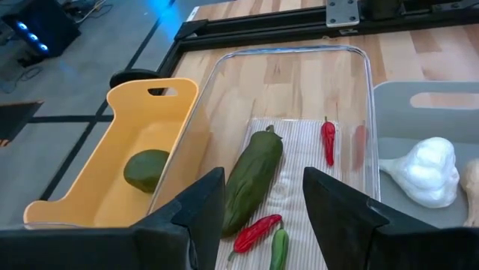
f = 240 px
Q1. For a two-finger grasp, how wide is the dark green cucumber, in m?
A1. 0.045 meters

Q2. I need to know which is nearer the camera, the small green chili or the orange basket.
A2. The small green chili

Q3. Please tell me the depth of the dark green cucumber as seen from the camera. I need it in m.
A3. 0.253 meters

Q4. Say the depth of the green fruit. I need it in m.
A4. 0.283 meters

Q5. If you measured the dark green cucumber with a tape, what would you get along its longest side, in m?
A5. 0.124 meters

